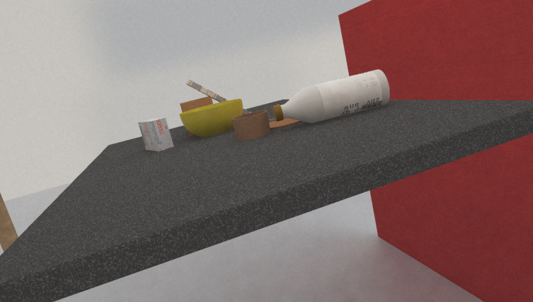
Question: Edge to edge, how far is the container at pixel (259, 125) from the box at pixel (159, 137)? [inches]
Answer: 7.0 in

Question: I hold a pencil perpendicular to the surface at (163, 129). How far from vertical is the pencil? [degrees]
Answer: 90 deg

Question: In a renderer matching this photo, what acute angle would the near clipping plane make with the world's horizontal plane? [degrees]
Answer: 78 deg

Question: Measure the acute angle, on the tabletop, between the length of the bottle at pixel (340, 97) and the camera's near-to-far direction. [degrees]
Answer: 84 deg

